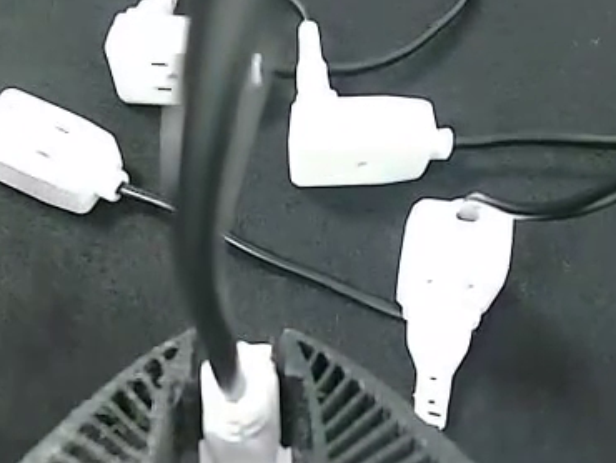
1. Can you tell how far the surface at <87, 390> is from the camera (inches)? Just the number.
9.0
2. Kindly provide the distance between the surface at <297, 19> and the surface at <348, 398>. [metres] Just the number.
0.210
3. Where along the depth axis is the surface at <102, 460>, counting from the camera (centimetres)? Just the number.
9.9
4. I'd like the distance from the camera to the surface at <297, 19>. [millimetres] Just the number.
296
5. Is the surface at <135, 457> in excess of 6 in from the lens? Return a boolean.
False
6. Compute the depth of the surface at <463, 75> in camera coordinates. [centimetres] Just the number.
28.0
